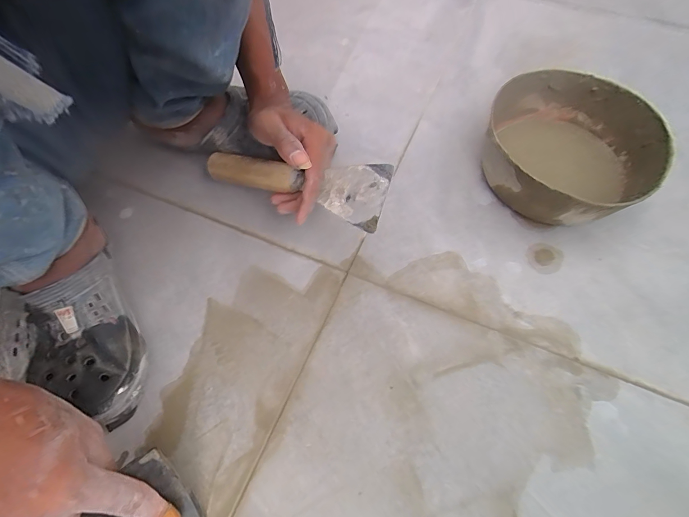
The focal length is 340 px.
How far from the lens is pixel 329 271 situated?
374mm

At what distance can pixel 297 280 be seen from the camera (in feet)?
1.214

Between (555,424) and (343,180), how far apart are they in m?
0.295

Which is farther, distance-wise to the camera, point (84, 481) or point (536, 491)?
point (536, 491)

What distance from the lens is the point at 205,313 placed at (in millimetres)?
353

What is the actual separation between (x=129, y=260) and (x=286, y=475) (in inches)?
10.83

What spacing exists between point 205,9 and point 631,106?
1.429 feet

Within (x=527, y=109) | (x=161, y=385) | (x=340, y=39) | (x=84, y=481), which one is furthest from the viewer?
(x=340, y=39)

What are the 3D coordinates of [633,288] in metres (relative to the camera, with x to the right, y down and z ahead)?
(0.299, 0.031, 0.355)

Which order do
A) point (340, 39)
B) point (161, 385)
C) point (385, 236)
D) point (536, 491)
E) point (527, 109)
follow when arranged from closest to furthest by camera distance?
point (536, 491), point (161, 385), point (385, 236), point (527, 109), point (340, 39)

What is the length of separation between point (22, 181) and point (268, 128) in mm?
180

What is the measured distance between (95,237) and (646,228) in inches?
24.00

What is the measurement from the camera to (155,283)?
0.369 meters

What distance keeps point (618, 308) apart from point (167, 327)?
0.456 metres

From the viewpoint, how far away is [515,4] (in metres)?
0.558

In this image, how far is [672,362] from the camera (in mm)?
325

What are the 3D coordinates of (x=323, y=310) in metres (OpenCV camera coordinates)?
(-0.022, 0.053, 0.351)

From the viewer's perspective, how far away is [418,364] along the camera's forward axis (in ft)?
1.069

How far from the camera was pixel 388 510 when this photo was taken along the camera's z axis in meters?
0.276

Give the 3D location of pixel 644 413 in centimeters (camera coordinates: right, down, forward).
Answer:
(26.6, 13.8, 30.4)

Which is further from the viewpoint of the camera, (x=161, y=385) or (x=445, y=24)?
(x=445, y=24)

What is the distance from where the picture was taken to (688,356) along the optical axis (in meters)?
0.328

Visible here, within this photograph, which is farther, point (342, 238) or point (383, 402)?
point (342, 238)
